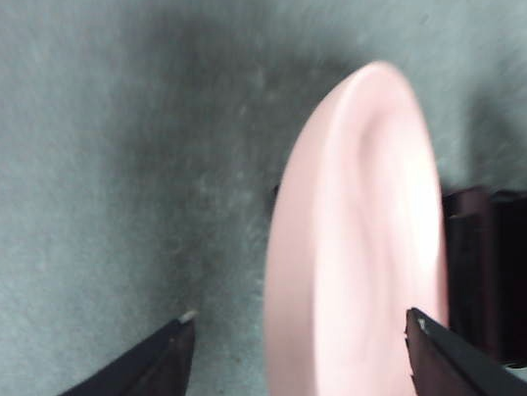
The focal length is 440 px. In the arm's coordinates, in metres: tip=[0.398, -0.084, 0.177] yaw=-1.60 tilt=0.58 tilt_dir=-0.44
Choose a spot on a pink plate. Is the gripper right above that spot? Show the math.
Pink plate: pixel (373, 246)
Where the gripper would land: (304, 324)
Gap right in the image ≈ 0.063 m
Gap up in the image ≈ 0.032 m
Image right, in the arm's axes = (cos(yaw), sin(yaw)) = (cos(-1.60), sin(-1.60)) = (-0.029, -1.000)
Image up, in the arm's axes = (-sin(yaw), cos(yaw)) = (1.000, -0.029)
Move = gap right · image right + gap up · image up = 0.063 · (-0.029, -1.000) + 0.032 · (1.000, -0.029) = (0.030, -0.064) m
Goal = tip + move = (0.398, -0.084) + (0.030, -0.064) = (0.428, -0.148) m
Distance to move = √(0.030² + (-0.064)²) = 0.071 m
Lined up (within 0.02 m)? 0.071 ≥ 0.02, so no
